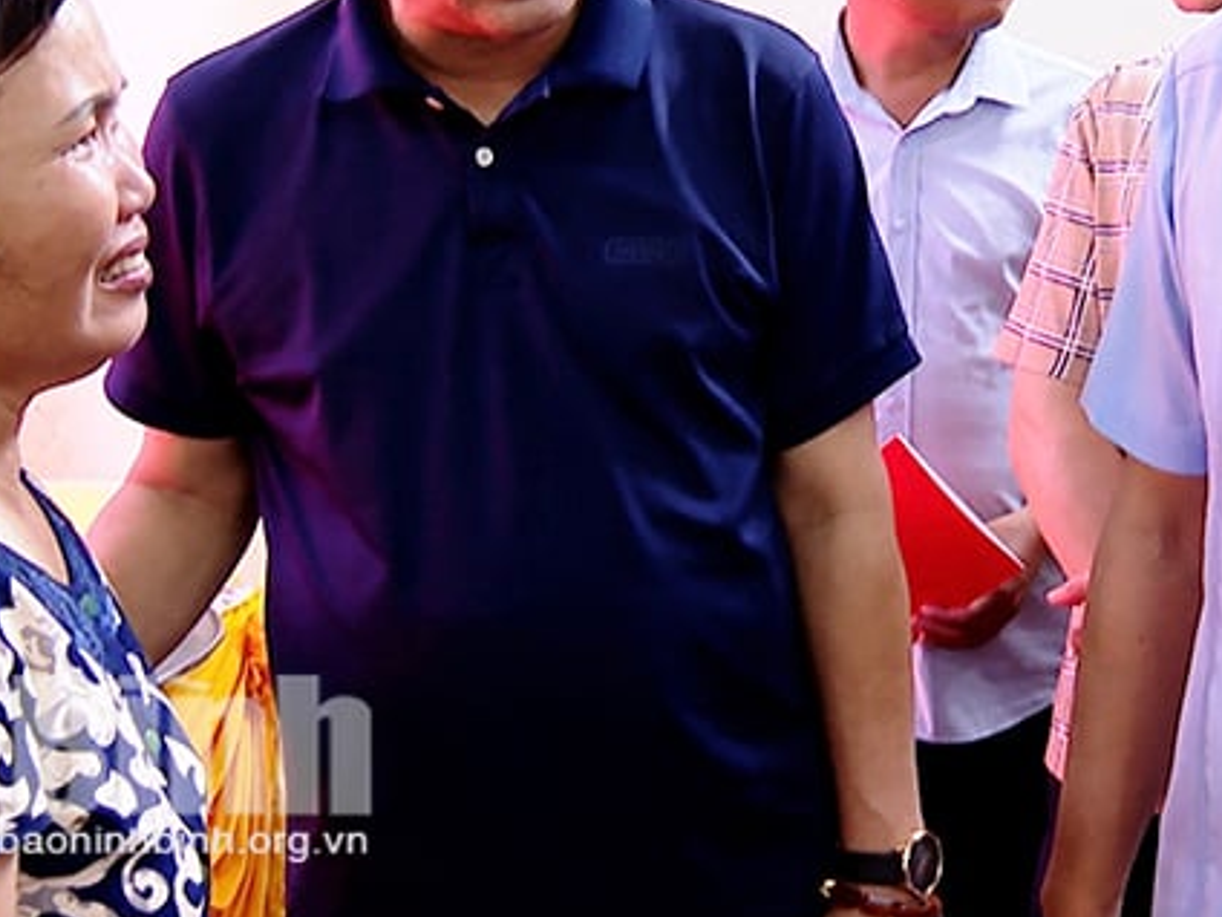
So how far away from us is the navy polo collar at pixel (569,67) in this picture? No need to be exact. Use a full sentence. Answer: In camera coordinates, the navy polo collar at pixel (569,67) has a depth of 1.4 m.
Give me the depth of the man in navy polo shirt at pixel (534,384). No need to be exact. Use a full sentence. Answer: The camera depth at the man in navy polo shirt at pixel (534,384) is 1.4 m.
